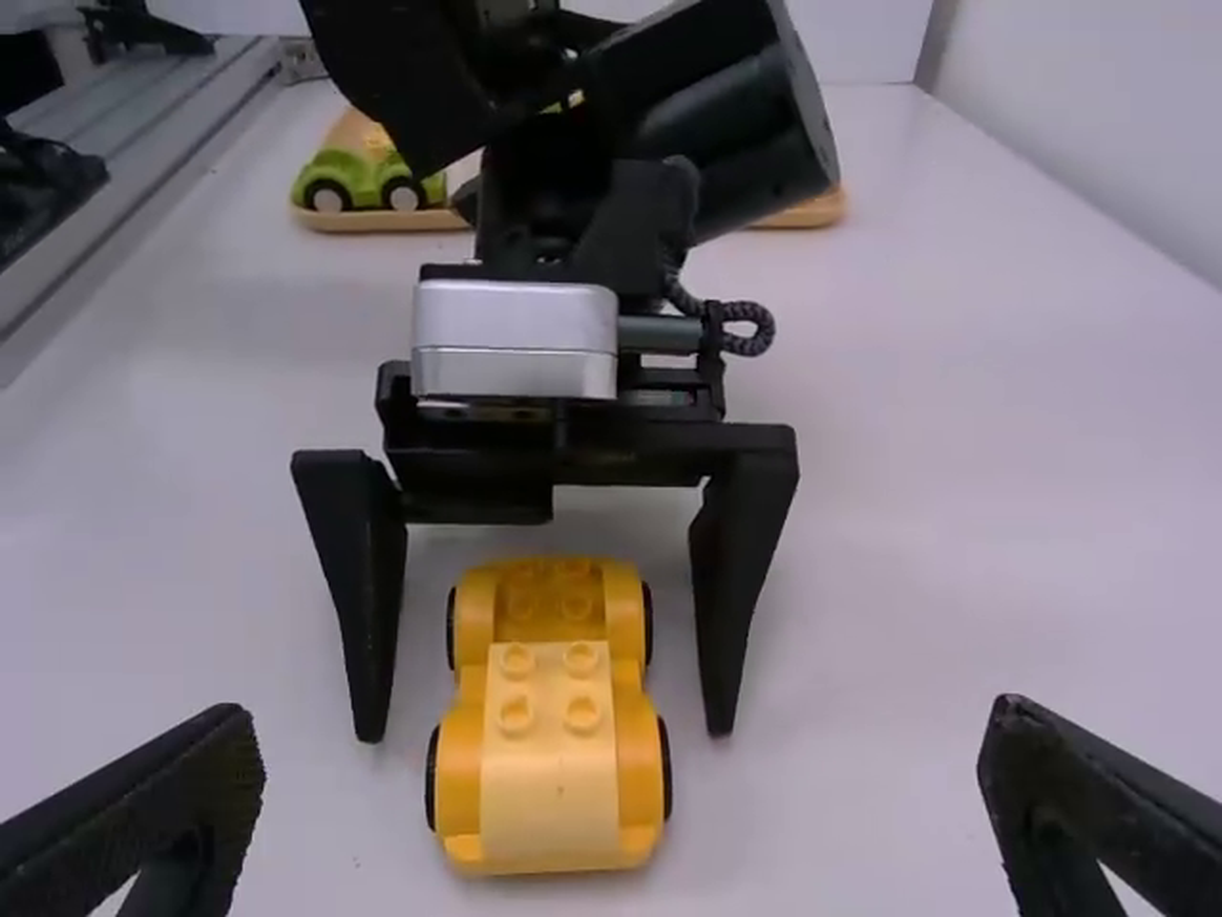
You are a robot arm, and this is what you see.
Measure the paler yellow studded block for me, longest side. (Unit: mm) Tell me briefly.
=> Somewhere around 86 millimeters.
Guess how far the paler yellow studded block is from the lens. (Unit: mm) Tell me briefly.
=> Maybe 176 millimeters.
The paler yellow studded block: how wide in mm? Tell me briefly.
=> The paler yellow studded block: about 53 millimeters.
